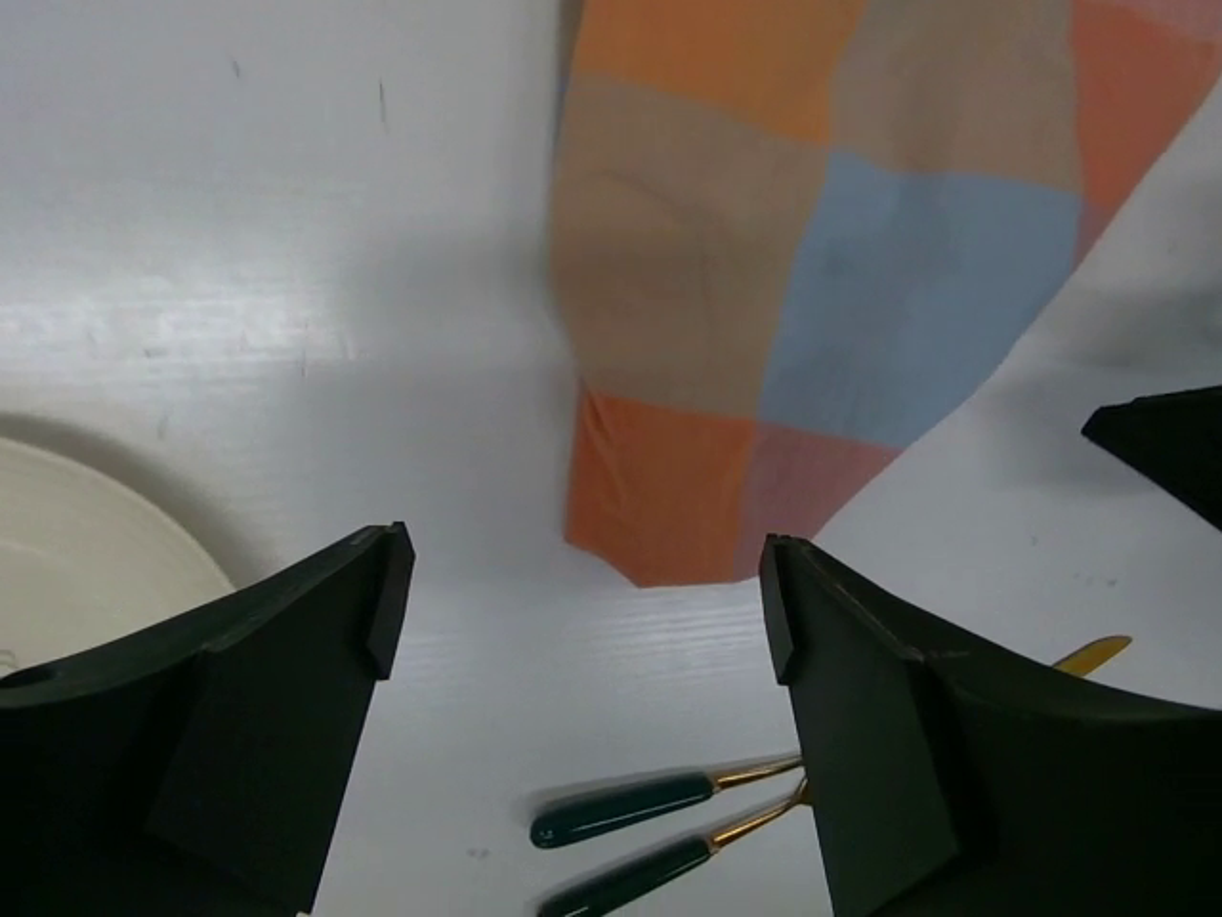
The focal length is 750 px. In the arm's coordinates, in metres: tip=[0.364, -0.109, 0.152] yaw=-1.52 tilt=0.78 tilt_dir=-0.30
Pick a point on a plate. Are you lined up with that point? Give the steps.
Plate: pixel (96, 564)
Where the gripper would land, going straight down: (478, 453)
Error right in the image ≈ -0.129 m
Error up in the image ≈ -0.034 m
Image right, in the arm's axes = (cos(yaw), sin(yaw)) = (cos(-1.52), sin(-1.52)) = (0.051, -0.999)
Image up, in the arm's axes = (-sin(yaw), cos(yaw)) = (0.999, 0.051)
Move = error right × image right + error up × image up = -0.129 × (0.051, -0.999) + (-0.034) × (0.999, 0.051) = (-0.041, 0.127) m
Goal = tip + move = (0.364, -0.109) + (-0.041, 0.127) = (0.323, 0.018) m
Distance to move = √((-0.041)² + 0.127²) = 0.133 m
Lined up (within 0.02 m)? 0.133 ≥ 0.02, so no
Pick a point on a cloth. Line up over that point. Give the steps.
Cloth: pixel (825, 201)
Where the gripper would land, going straight down: (478, 453)
Error right in the image ≈ 0.134 m
Error up in the image ≈ 0.095 m
Image right, in the arm's axes = (cos(yaw), sin(yaw)) = (cos(-1.52), sin(-1.52)) = (0.051, -0.999)
Image up, in the arm's axes = (-sin(yaw), cos(yaw)) = (0.999, 0.051)
Move = error right × image right + error up × image up = 0.134 × (0.051, -0.999) + 0.095 × (0.999, 0.051) = (0.102, -0.129) m
Goal = tip + move = (0.364, -0.109) + (0.102, -0.129) = (0.466, -0.238) m
Distance to move = √(0.102² + (-0.129)²) = 0.164 m
Lined up before the move (within 0.02 m)? 0.164 ≥ 0.02, so no
